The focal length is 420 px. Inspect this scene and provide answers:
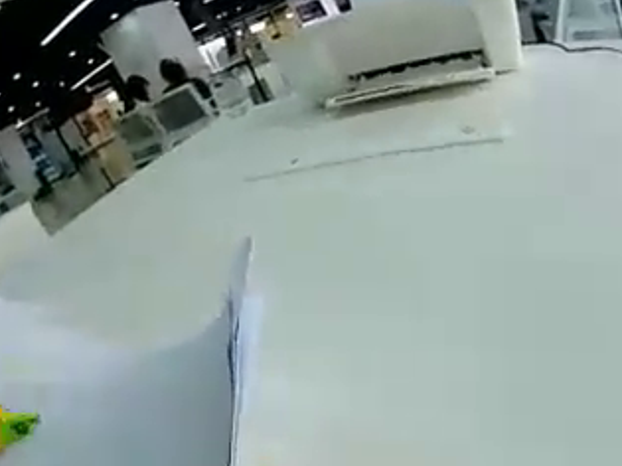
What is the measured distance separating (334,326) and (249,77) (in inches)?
144.90

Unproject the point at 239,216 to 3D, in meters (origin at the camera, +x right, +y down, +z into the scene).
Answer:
(-0.066, -0.016, 0.387)

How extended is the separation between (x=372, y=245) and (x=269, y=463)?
153 mm

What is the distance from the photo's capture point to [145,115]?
10.529 feet

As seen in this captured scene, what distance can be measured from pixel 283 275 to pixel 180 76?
3241 mm

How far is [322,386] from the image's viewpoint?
168 millimetres

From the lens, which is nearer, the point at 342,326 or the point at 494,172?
the point at 342,326

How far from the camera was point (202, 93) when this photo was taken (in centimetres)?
282.3

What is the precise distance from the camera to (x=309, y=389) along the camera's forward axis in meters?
0.169

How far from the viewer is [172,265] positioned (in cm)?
34.3

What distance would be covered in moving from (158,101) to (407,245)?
303.2 centimetres

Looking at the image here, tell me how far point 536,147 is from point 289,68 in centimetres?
48.2

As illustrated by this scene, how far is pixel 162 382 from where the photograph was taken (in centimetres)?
20.1

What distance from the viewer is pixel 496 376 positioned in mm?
144

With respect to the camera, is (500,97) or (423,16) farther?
(423,16)

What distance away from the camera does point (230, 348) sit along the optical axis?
0.676 ft

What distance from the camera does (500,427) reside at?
12.4cm

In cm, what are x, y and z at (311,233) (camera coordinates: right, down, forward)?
(0.0, 0.1, 30.3)

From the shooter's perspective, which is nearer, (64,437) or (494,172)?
(64,437)

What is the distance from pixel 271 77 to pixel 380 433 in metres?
4.150

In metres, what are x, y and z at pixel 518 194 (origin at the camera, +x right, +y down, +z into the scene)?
(0.141, -0.029, 0.255)

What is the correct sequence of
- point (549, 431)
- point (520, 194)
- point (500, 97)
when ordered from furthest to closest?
1. point (500, 97)
2. point (520, 194)
3. point (549, 431)

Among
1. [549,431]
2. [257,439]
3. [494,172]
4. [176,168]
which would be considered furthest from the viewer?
[176,168]
